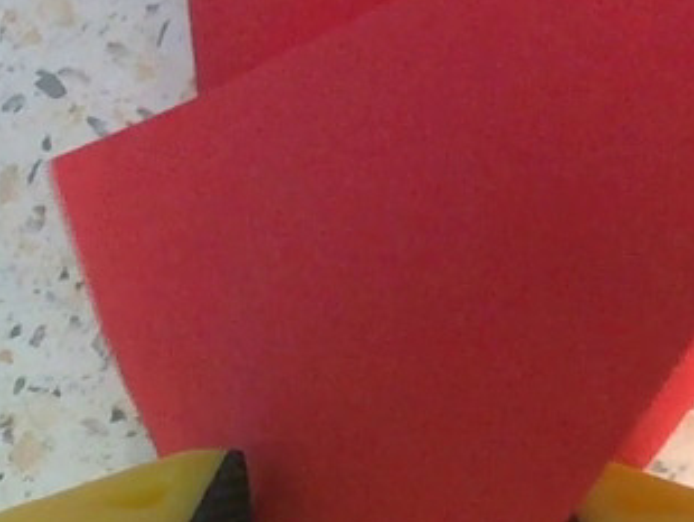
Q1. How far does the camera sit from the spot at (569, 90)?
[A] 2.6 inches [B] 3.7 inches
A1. B

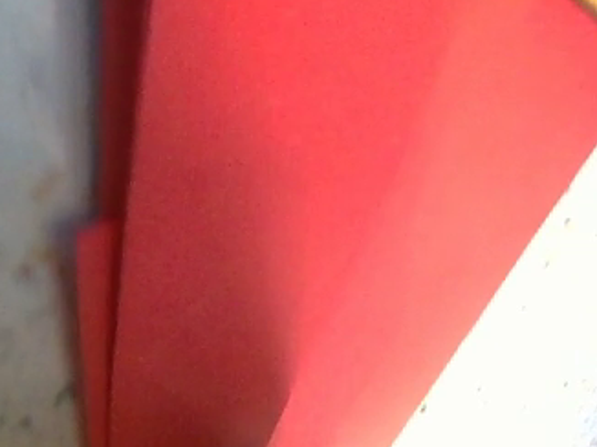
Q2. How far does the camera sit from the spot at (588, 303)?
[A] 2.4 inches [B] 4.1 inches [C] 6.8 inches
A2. C

